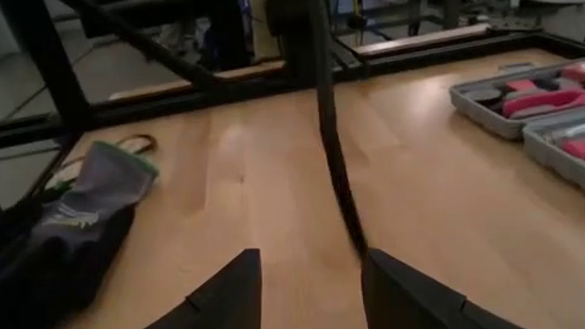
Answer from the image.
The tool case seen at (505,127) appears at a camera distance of 38.2 cm.
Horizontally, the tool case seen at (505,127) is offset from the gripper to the right.
